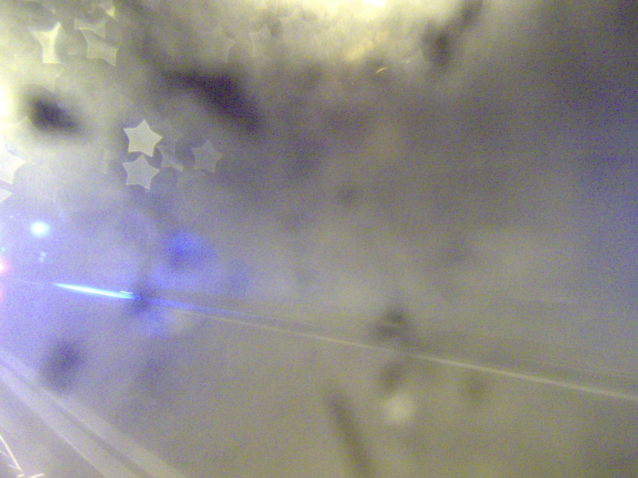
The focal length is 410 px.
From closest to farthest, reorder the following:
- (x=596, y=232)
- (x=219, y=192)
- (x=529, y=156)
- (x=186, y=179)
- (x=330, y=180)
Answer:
(x=596, y=232) < (x=529, y=156) < (x=330, y=180) < (x=219, y=192) < (x=186, y=179)

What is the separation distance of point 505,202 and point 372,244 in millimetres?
2523

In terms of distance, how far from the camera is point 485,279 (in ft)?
20.7

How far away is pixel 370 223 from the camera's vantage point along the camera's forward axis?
310 inches

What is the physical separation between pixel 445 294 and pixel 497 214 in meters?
1.49

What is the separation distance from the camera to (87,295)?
13122 millimetres

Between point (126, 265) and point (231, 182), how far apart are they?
6876mm

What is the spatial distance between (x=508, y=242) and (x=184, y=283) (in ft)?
30.0

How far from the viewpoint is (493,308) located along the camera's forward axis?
20.2ft

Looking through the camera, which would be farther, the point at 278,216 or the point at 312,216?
the point at 278,216

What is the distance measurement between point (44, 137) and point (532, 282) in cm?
1444

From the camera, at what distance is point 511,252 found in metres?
6.09

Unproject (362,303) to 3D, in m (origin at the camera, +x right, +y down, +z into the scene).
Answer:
(0.83, 1.19, 7.77)

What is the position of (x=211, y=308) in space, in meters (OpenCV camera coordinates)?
(-2.88, 1.83, 11.07)

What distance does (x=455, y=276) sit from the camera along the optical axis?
667 centimetres

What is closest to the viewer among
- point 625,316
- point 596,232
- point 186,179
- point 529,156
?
point 625,316

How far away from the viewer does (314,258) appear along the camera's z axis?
8774mm

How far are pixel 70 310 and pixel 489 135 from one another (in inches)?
388

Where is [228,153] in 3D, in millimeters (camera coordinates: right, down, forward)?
(-2326, -2141, 10539)

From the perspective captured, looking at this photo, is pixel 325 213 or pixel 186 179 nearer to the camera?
pixel 325 213

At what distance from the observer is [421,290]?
7.00 m

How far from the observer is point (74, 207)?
83.1 feet
